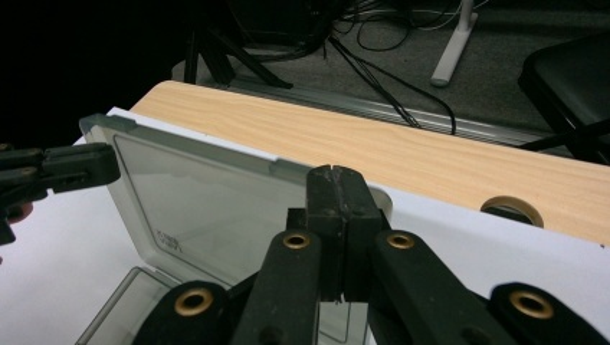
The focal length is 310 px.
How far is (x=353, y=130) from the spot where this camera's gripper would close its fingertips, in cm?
28.0

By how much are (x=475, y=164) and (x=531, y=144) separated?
45.5cm

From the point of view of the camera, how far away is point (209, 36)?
136.0cm

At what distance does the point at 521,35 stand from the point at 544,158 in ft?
4.46

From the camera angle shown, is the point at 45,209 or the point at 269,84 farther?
the point at 269,84

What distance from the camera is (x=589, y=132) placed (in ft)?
1.67

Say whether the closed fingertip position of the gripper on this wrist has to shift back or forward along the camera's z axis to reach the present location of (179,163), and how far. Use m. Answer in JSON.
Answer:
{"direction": "forward", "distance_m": 0.087}

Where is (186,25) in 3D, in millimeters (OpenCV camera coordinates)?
(-492, -612, 1297)

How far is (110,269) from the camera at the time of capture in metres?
0.31

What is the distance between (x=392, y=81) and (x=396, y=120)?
22.9cm

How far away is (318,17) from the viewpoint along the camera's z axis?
154.0 centimetres

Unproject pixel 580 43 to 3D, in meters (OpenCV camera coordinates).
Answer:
(0.576, -0.267, 0.649)

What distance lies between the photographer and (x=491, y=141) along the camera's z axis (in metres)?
1.06

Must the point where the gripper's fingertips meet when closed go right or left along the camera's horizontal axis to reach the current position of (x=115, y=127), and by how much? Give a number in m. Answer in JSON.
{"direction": "left", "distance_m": 0.138}

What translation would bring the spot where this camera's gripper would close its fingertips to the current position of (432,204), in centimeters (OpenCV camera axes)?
(10.5, 2.3, 16.5)

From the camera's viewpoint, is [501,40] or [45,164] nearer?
[45,164]

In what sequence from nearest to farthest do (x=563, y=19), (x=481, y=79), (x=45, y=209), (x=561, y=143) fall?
(x=45, y=209) < (x=561, y=143) < (x=481, y=79) < (x=563, y=19)

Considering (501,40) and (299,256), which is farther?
(501,40)

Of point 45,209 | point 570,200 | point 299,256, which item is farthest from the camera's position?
point 45,209

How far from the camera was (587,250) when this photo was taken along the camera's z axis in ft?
0.75

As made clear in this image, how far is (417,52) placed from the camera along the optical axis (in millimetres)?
1400

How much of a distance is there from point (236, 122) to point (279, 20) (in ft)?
3.86

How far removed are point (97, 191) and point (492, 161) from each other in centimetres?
45.3

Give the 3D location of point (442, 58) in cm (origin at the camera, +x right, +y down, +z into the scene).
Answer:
(57.4, -47.4, 129.6)

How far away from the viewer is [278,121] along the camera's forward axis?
0.42 m

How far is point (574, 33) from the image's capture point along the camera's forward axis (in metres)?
1.26

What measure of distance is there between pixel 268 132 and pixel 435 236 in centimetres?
24.0
